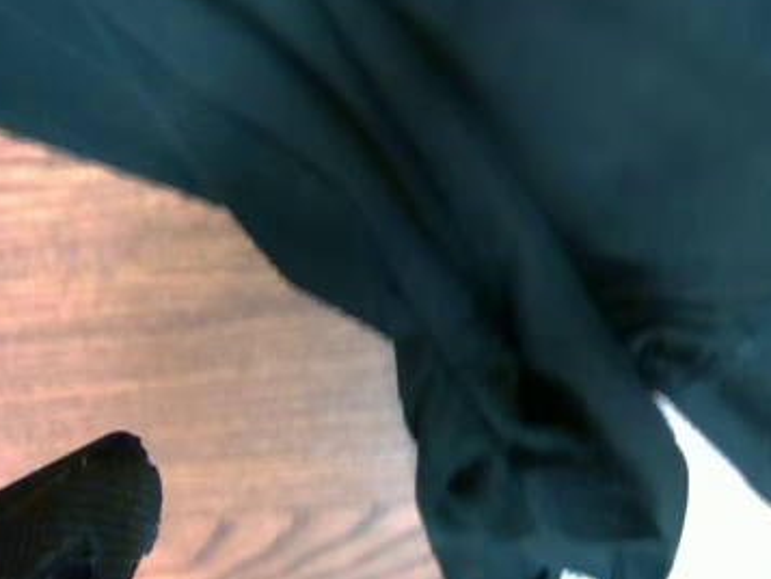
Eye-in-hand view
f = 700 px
<question>distance from fingertips to the black garment located at x=683, y=113?</question>
<answer>Estimated at 149mm.</answer>
